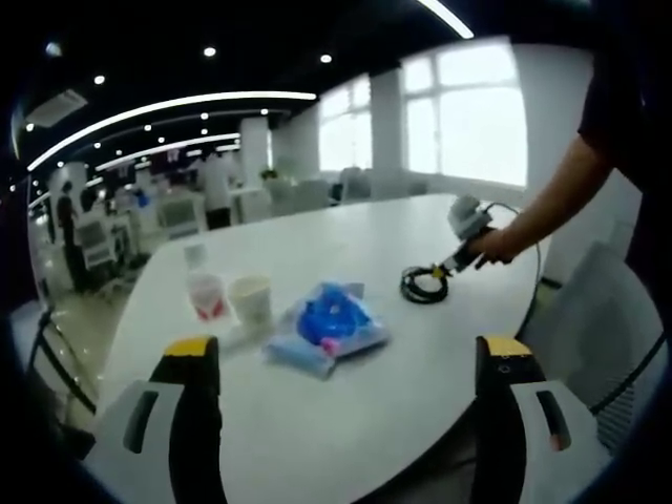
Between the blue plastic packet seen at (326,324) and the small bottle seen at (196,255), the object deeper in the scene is the blue plastic packet.
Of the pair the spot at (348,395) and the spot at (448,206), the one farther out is the spot at (448,206).
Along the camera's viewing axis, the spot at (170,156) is 2.210 m out.
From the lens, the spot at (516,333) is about 0.295 m away.
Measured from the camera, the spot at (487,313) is 0.365 m away.
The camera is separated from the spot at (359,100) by 3.341 m.
